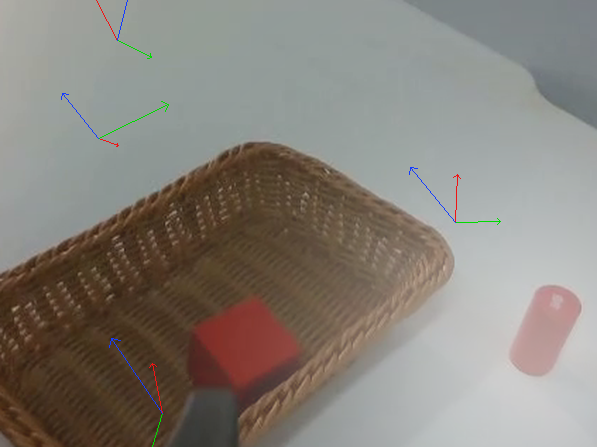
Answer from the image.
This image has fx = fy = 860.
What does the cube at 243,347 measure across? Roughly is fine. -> 0.07 meters
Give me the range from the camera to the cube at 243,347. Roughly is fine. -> 0.50 meters
